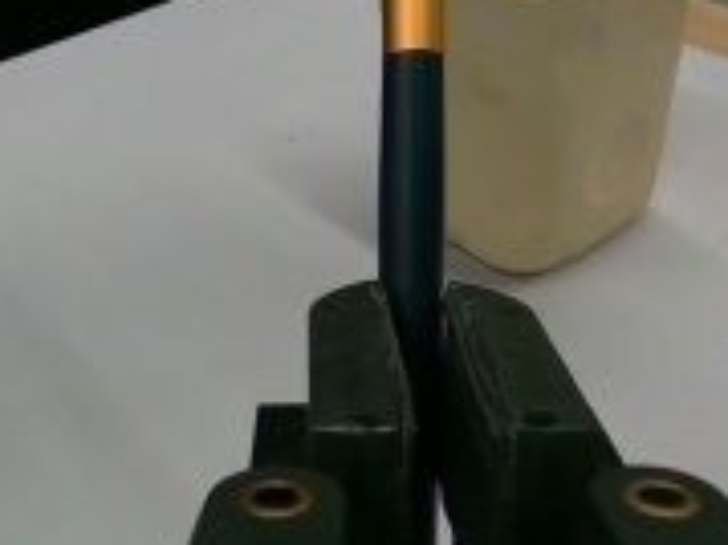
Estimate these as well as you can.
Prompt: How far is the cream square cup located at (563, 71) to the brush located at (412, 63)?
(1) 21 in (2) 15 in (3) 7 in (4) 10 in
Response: 3

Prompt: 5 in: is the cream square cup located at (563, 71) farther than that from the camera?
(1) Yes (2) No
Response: 1

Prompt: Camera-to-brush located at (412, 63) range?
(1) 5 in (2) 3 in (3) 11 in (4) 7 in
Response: 2

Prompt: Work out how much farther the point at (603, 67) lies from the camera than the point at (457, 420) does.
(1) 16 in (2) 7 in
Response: 2

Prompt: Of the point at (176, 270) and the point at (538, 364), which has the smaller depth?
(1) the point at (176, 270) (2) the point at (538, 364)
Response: 2

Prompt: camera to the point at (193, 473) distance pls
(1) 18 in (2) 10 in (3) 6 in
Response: 2

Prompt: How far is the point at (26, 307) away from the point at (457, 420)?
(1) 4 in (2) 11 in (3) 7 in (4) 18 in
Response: 2

